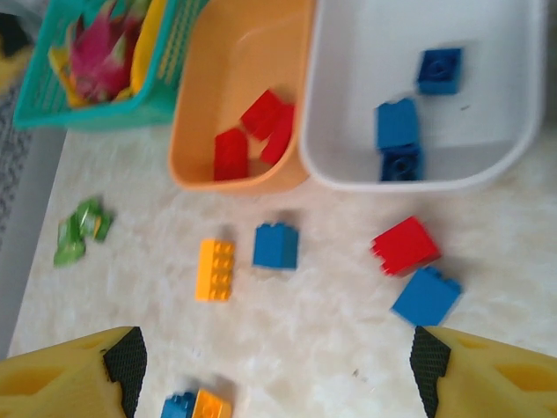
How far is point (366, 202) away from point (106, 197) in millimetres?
420

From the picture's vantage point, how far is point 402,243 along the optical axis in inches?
10.27

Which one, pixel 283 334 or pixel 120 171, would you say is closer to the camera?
pixel 283 334

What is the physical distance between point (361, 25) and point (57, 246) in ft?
1.78

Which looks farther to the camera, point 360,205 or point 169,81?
point 169,81

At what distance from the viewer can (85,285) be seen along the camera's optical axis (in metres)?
0.52

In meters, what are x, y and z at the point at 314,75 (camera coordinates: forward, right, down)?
(0.302, 0.031, -0.116)

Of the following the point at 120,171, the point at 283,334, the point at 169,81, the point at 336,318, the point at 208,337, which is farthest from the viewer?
the point at 120,171

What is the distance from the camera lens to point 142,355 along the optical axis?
3.64 inches

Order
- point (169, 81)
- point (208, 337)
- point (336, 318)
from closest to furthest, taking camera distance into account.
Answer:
1. point (336, 318)
2. point (208, 337)
3. point (169, 81)

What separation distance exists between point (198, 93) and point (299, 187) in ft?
0.56

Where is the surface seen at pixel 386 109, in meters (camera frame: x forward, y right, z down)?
(0.291, 0.091, -0.084)

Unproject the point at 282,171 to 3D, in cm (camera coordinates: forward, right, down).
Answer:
(30.3, 0.4, -3.3)

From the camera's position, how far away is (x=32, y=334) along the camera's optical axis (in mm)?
561

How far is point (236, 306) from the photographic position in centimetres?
36.4

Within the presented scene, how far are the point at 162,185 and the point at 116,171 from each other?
12.1cm

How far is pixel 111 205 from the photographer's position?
53.1 centimetres

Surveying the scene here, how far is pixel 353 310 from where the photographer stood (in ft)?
0.98

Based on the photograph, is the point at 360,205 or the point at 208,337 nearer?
the point at 360,205

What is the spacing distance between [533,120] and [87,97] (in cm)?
55.0

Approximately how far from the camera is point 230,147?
388mm

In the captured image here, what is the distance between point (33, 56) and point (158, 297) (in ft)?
1.51

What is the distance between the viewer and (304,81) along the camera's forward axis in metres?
0.30
